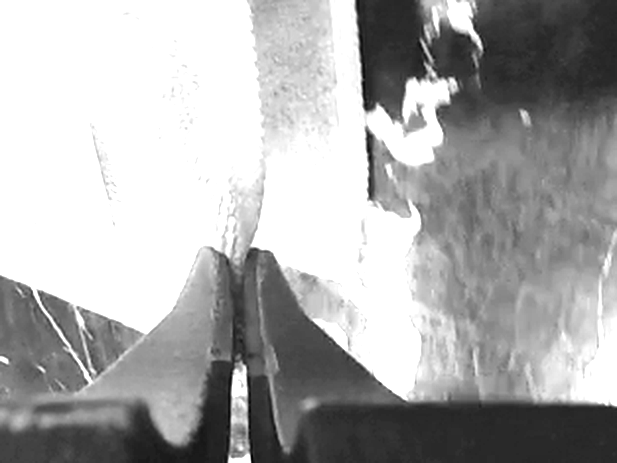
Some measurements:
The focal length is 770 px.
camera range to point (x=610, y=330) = 18 cm
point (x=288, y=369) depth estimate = 9 cm
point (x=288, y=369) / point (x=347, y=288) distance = 12 cm
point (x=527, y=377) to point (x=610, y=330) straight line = 3 cm
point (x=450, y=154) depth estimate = 17 cm
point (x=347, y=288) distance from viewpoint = 21 cm
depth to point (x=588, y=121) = 15 cm
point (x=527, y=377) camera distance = 20 cm
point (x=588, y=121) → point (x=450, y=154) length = 3 cm
